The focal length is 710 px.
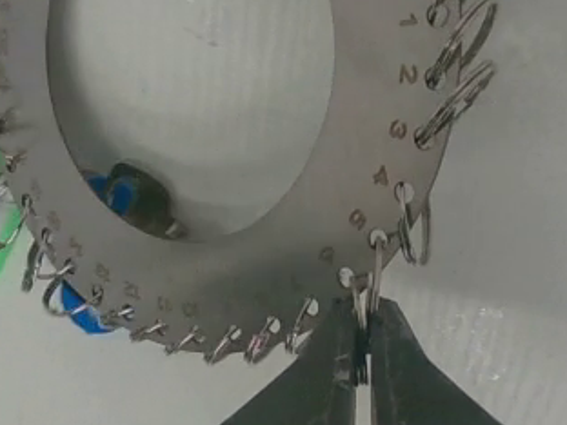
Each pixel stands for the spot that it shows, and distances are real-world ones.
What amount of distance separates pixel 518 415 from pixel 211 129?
0.114 m

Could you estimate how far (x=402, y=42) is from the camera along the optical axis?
15.1 cm

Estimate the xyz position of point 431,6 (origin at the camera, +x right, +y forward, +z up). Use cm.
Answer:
(3.1, 14.7, 4.3)

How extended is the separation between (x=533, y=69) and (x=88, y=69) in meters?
0.119

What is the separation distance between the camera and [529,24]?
162mm

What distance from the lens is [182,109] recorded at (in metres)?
0.197

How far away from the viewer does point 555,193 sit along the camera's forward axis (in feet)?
0.554

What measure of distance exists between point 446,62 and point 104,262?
4.48 inches

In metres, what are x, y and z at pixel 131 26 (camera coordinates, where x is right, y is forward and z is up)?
(-0.040, 0.196, 0.049)

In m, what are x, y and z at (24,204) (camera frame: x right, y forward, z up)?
(-0.074, 0.216, 0.002)

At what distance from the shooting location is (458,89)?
151 millimetres

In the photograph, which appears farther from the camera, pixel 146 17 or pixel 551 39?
pixel 146 17

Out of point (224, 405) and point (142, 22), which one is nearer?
point (142, 22)

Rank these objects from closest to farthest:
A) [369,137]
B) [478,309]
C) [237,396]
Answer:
[369,137] → [478,309] → [237,396]

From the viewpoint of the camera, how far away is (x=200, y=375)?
216 mm

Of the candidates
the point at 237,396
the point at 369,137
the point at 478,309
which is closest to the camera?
the point at 369,137

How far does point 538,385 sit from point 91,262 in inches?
5.11

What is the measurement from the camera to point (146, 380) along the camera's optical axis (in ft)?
0.733

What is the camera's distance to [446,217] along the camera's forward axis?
0.180 m

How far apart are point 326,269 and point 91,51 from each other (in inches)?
3.60

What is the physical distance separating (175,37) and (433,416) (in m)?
0.138

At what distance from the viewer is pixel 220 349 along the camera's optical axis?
185mm

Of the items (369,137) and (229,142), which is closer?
(369,137)
